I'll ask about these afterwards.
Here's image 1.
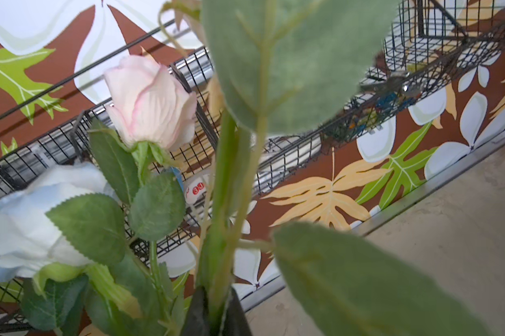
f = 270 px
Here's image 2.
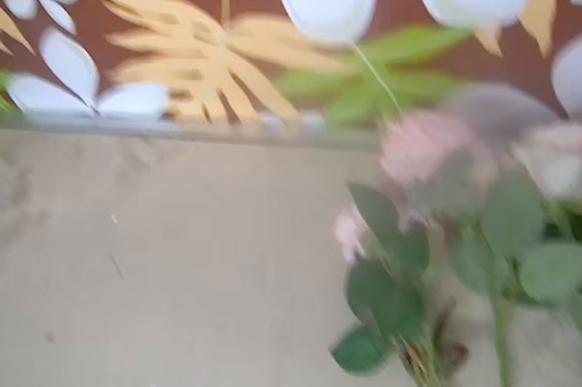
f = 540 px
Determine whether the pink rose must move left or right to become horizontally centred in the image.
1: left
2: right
1
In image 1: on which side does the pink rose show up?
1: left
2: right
1
